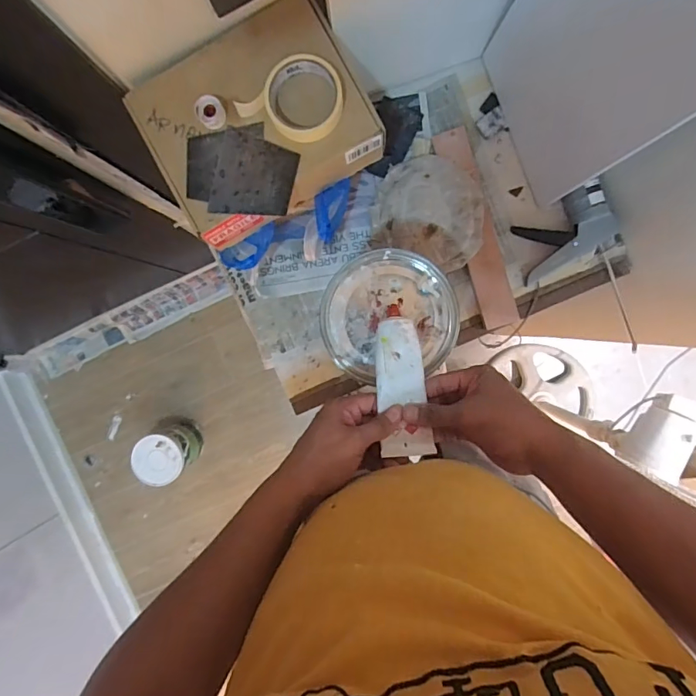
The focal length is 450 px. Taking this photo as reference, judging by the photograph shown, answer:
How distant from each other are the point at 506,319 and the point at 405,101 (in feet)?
1.23

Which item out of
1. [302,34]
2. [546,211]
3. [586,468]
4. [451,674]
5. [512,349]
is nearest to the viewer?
[451,674]

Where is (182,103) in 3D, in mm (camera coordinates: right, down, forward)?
(-211, -312, 578)

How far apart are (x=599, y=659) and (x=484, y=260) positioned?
1.876 feet

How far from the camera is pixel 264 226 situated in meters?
0.64

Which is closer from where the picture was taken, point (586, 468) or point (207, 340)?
point (586, 468)

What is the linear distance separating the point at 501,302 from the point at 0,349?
1.75m

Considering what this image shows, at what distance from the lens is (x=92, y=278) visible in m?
1.66

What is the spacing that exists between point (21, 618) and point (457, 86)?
5.983 ft

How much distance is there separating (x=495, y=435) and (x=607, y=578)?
0.13 meters

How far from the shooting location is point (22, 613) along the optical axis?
4.555ft

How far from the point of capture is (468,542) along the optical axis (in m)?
0.29

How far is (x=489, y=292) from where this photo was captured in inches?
27.92

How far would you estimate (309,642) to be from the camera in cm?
26.8

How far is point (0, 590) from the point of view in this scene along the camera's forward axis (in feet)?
4.52

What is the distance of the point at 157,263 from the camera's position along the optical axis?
5.175ft

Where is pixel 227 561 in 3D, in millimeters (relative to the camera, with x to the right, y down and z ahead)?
(-97, 172, 366)

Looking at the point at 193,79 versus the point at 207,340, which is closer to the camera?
the point at 193,79

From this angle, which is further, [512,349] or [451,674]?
[512,349]

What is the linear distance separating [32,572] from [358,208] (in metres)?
1.64

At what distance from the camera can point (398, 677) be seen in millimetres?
237

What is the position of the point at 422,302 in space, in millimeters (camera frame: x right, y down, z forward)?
(87, -53, 527)

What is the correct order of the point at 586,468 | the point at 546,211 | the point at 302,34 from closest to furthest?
1. the point at 586,468
2. the point at 302,34
3. the point at 546,211
